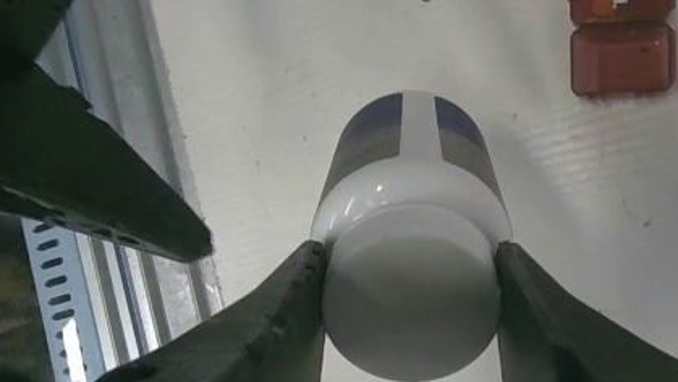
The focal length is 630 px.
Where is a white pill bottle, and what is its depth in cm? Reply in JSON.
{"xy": [411, 222], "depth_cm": 13.0}
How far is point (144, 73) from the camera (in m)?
0.347
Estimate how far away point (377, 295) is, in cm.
13.1
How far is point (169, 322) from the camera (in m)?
0.345
